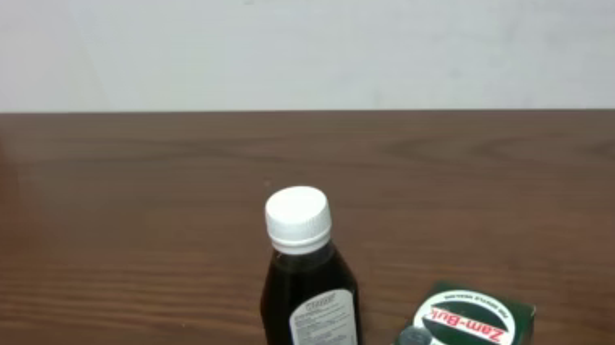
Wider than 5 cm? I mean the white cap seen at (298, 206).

no

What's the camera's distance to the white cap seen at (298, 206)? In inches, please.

about 10 in

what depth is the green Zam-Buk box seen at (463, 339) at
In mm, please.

about 283 mm

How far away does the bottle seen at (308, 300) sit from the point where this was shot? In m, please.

about 0.26 m

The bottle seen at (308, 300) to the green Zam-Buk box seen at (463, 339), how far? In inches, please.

about 3 in

